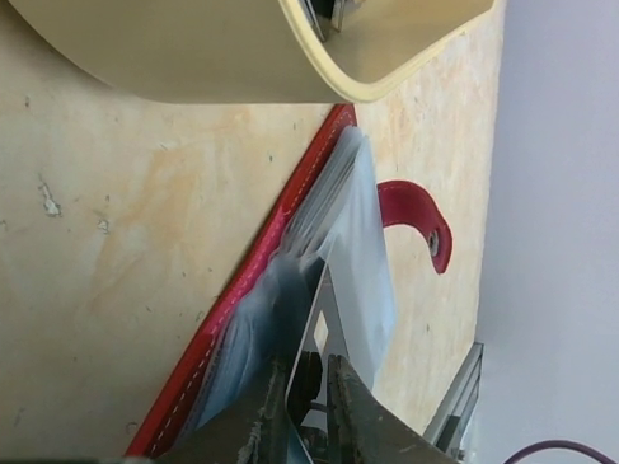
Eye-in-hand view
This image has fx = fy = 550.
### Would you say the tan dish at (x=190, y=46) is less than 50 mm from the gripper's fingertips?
No

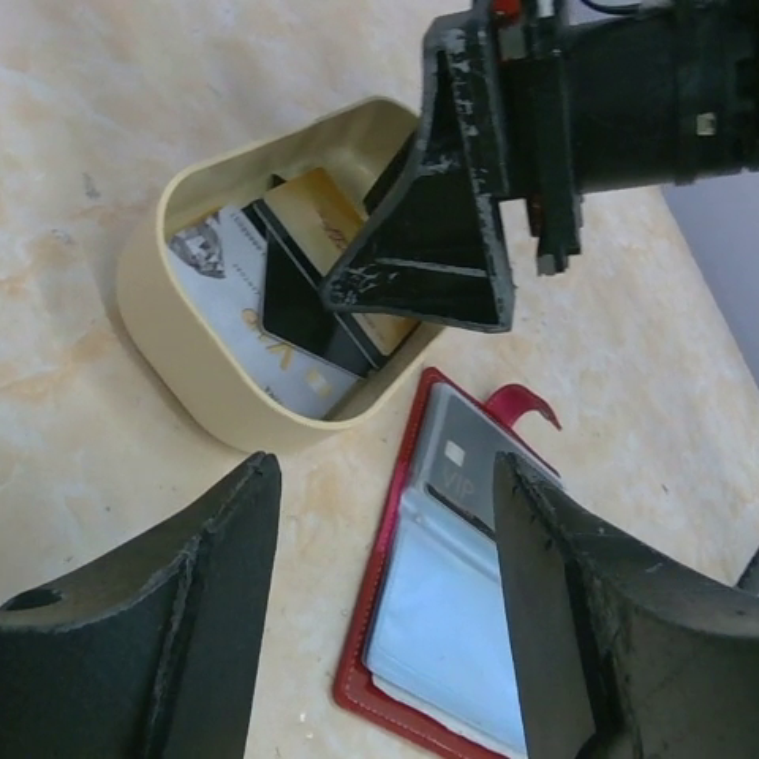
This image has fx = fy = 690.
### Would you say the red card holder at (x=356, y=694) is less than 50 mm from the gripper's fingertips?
No

